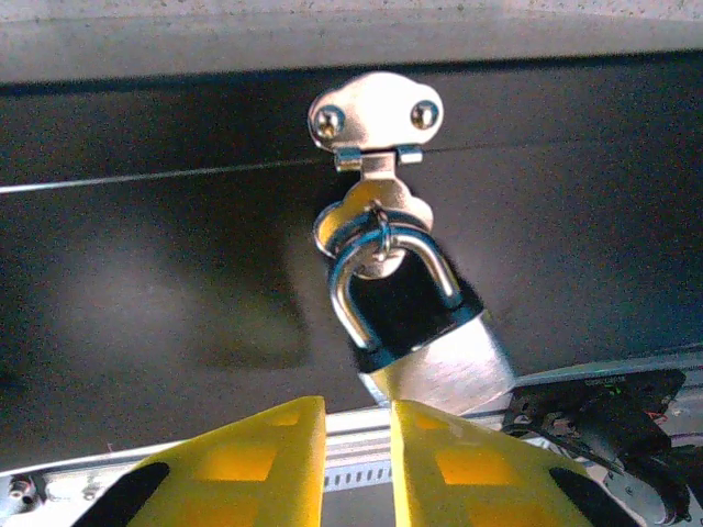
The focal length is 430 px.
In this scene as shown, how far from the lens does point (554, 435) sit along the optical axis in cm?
43.7

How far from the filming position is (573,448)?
41.0 centimetres

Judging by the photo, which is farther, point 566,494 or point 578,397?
point 578,397

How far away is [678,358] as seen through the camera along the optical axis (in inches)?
17.36

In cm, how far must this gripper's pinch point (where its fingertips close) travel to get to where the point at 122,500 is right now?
5.0

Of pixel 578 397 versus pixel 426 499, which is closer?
pixel 426 499

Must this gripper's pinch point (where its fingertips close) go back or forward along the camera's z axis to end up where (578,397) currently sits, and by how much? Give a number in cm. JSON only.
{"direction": "forward", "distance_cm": 33.2}

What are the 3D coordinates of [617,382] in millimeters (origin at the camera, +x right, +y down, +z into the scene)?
(270, 121, 429)

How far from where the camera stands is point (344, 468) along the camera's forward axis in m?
0.411

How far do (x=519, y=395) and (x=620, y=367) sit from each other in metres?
0.113

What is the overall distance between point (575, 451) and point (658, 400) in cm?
13.3

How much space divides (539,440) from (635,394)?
0.372ft

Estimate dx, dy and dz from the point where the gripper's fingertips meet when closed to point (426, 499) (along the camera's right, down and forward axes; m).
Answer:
(0.009, -0.003, -0.036)

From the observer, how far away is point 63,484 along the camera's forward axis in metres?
0.342

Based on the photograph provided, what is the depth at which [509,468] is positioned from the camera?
64mm

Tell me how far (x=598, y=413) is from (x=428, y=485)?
0.438 meters

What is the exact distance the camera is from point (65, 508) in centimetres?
35.5

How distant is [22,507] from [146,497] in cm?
40.8

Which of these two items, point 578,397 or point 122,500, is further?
point 578,397

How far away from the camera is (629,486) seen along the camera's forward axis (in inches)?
13.82

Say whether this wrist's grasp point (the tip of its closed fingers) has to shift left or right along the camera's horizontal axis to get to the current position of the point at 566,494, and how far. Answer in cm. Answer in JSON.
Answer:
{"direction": "right", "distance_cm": 2.7}

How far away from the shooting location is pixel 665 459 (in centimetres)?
34.6

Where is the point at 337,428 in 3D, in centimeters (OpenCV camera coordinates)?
(-1.2, 14.8, 38.0)

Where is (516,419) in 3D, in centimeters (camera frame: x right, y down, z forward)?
(16.5, 15.7, 42.4)

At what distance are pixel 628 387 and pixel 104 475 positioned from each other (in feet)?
1.636
